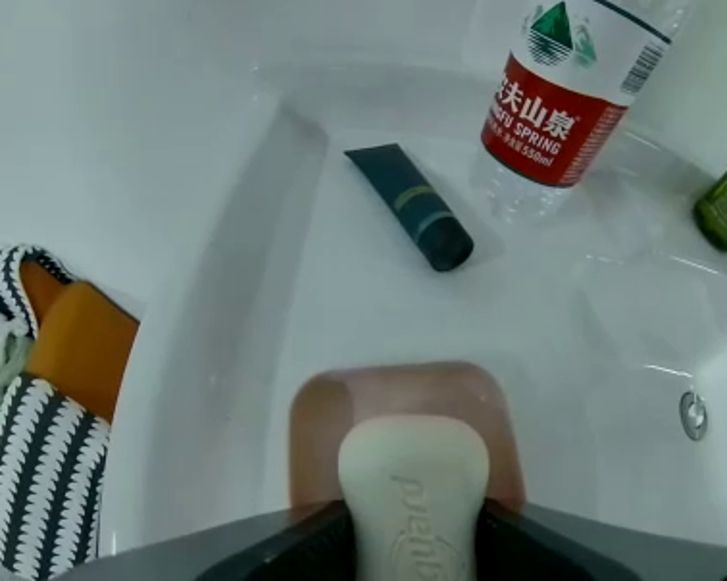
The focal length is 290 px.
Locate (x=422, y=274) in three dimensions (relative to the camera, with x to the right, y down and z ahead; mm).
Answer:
(29, -9, 147)

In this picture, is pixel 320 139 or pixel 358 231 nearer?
pixel 358 231

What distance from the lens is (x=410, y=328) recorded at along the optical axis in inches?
5.23

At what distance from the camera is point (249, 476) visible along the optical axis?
0.103 m

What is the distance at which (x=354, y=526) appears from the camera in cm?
7.5

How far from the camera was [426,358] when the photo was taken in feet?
0.408

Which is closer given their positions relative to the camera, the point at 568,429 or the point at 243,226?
the point at 568,429

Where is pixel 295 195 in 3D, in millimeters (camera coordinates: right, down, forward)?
(-41, -57, 178)

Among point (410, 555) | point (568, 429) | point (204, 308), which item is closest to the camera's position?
point (410, 555)

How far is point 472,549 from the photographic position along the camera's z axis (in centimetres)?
6.3

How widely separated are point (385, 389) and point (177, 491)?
3.92 inches

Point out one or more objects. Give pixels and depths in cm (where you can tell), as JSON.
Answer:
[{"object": "clear water bottle", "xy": [589, 37]}, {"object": "dark tube", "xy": [410, 206], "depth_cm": 15.1}, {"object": "pinkish soap dish", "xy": [406, 403]}, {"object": "white sink", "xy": [262, 258], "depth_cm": 15.4}]

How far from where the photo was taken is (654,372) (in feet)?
0.369

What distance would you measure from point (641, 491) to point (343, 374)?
0.529ft

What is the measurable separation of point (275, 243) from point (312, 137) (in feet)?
0.321

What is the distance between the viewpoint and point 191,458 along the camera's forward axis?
0.338 feet

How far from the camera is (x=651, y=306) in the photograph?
13.6 cm

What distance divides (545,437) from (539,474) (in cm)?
1.7
